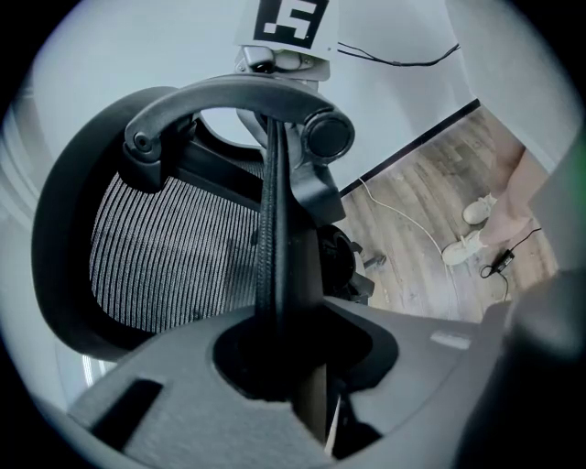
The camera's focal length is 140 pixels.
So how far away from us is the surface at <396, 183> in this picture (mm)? 866 mm
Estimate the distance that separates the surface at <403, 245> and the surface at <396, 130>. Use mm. 769 mm
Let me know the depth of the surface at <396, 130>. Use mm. 666 mm
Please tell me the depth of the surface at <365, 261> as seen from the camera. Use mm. 972 mm
